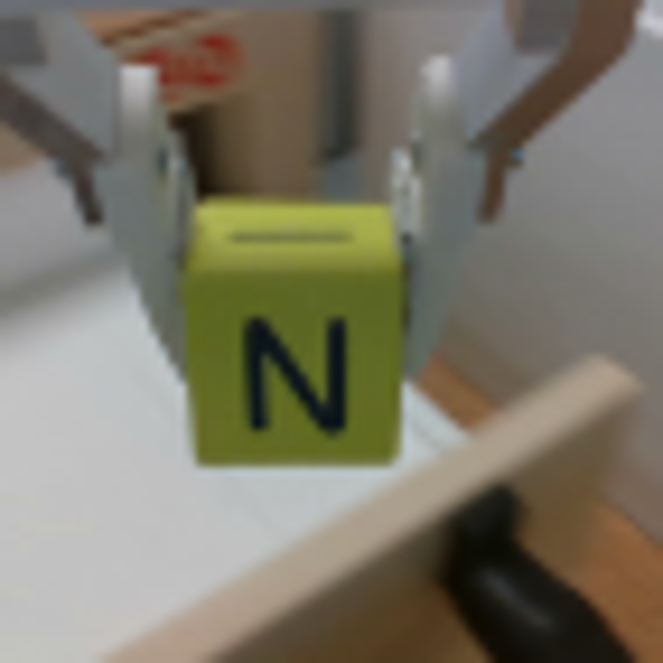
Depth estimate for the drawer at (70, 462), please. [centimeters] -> 35.5 centimeters
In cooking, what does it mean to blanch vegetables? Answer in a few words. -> Boil briefly, then cool quickly
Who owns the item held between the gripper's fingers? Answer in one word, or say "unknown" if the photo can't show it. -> Unknown
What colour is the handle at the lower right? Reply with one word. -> Black
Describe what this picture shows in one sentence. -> A gripper holds a yellow-green block marked with a dark letter N above an open white-bottomed drawer with a black handle.
